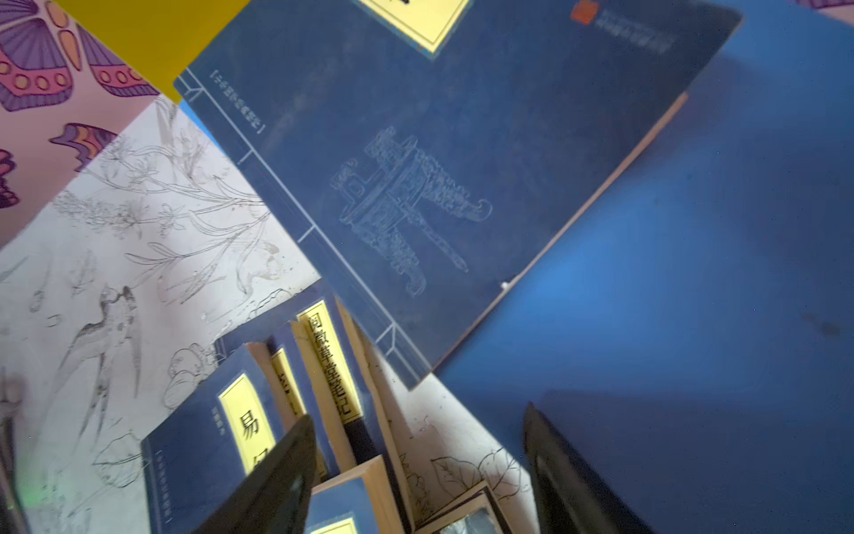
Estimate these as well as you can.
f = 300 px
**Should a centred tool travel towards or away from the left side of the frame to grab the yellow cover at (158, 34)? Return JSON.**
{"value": "towards"}

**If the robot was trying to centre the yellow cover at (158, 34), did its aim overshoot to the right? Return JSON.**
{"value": "yes"}

